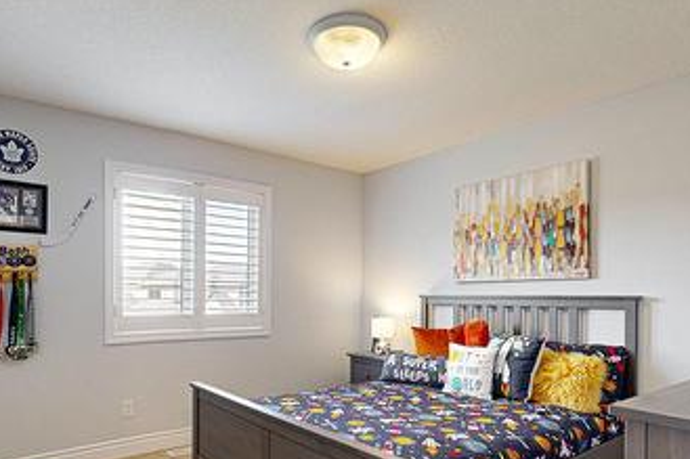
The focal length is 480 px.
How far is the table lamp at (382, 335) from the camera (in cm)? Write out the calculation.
Edges: (382, 315), (382, 354)
Actual size: about 35.8 cm
Size in pixels = 354 - 315 = 39 px
Distance from the camera = focal length * actual size / size in pixels = 480 * 35.8 / 39 = 440.6 cm
